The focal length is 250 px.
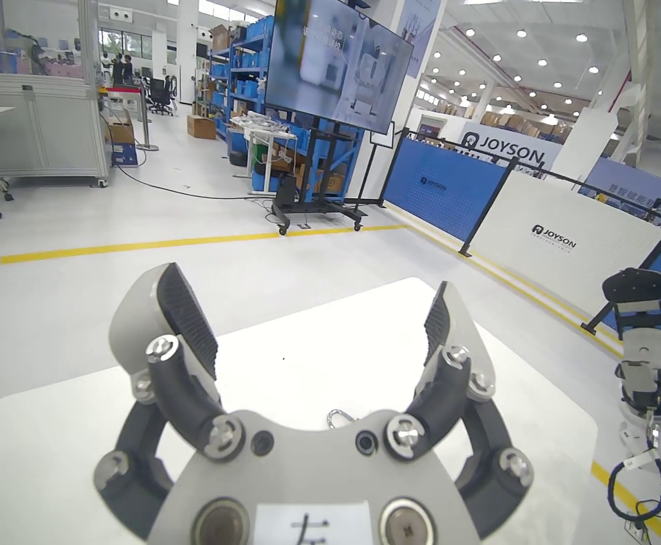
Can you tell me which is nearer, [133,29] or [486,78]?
[133,29]

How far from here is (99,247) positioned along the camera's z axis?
5.216 feet

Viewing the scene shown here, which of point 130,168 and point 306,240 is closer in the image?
point 306,240

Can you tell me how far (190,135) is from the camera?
15.323 feet

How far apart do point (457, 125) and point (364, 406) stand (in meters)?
5.60

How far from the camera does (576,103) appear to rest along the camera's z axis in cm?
534.0

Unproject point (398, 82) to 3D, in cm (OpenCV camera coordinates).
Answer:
(70.3, -174.5, 218.6)

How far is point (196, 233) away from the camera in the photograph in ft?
6.62

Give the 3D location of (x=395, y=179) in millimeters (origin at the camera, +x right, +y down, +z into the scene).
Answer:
(1037, -1313, 3451)

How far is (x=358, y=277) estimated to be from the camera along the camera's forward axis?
2.05 m

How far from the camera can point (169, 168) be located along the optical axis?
3.06 meters

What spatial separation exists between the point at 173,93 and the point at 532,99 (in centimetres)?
918.1

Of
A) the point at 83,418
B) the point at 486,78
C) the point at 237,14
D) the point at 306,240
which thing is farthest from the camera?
the point at 486,78

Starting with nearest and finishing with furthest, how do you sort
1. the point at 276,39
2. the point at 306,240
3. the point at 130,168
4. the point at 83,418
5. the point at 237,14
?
the point at 83,418 → the point at 276,39 → the point at 306,240 → the point at 130,168 → the point at 237,14

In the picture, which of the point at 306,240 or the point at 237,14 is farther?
the point at 237,14

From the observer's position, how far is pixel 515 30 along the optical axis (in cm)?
495.9

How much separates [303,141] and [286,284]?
1.89 m

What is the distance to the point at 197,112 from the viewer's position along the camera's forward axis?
545.4 centimetres

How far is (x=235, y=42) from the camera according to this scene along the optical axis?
3.50 metres

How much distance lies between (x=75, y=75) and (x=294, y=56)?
6.303 feet

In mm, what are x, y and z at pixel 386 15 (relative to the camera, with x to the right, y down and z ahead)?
(618, -2463, 2184)

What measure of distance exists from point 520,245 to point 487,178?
2.642ft

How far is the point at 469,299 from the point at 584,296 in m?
1.26
